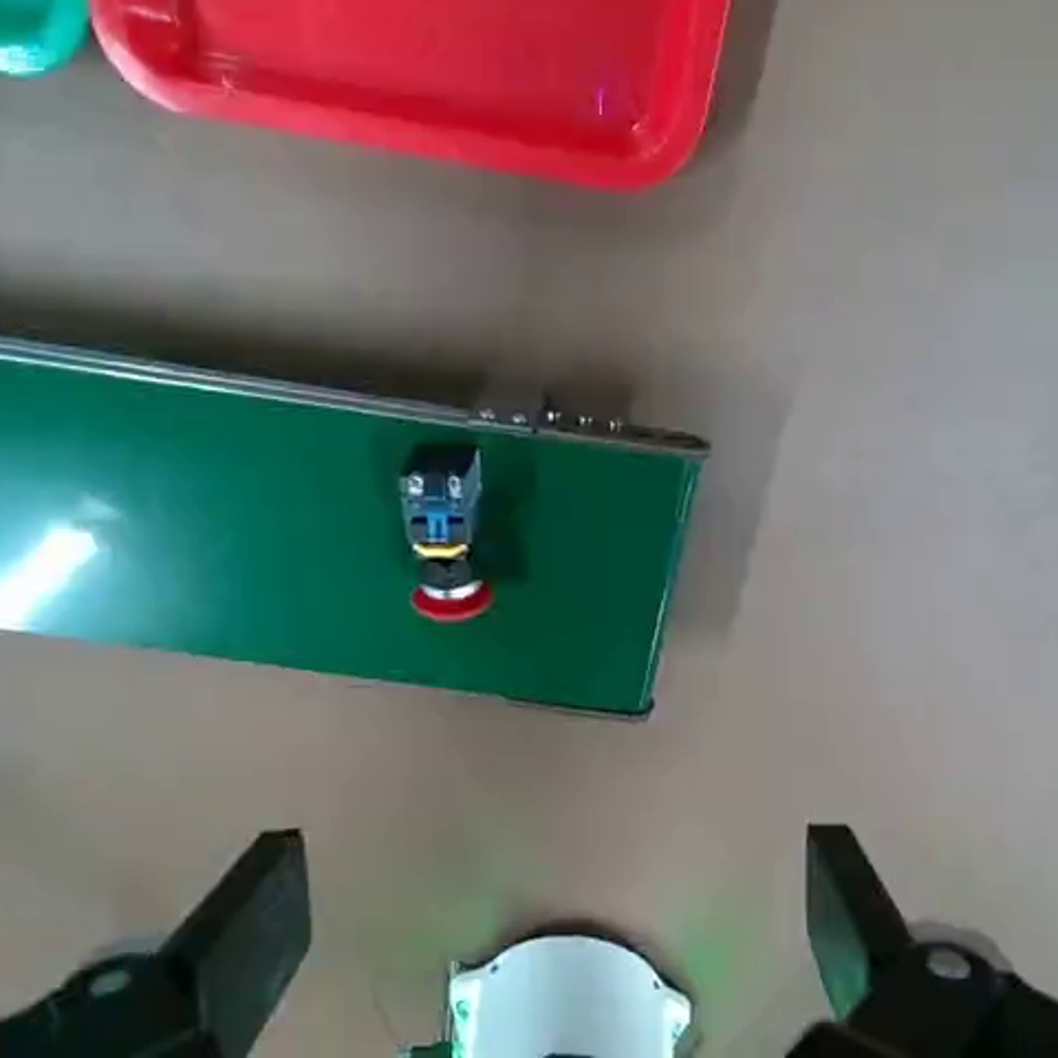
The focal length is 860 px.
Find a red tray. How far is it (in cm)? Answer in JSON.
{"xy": [560, 89], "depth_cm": 39.0}
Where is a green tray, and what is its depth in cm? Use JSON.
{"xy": [95, 497], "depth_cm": 41.2}
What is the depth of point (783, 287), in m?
0.432
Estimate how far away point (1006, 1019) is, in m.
0.090
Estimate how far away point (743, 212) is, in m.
0.416
